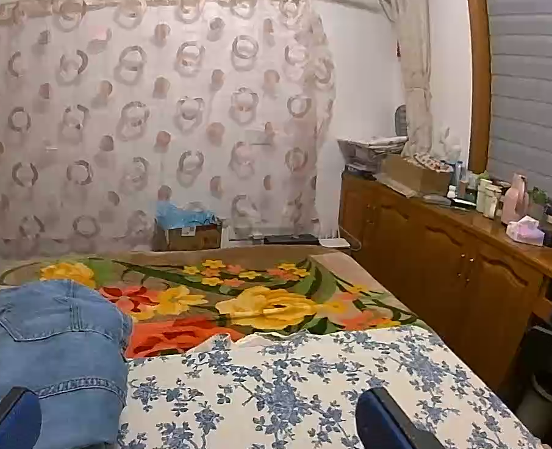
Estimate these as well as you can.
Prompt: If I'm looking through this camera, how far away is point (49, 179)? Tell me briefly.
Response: Estimated at 182 cm.

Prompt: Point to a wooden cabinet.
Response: (481, 268)

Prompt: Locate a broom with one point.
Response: The camera can't see the broom from here.

